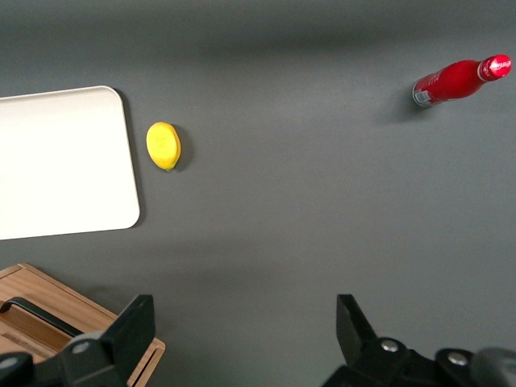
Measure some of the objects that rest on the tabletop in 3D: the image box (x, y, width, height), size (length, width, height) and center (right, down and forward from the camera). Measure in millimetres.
1. red bottle: [413, 54, 98, 53]; [42, 40, 191]; [279, -161, 454] mm

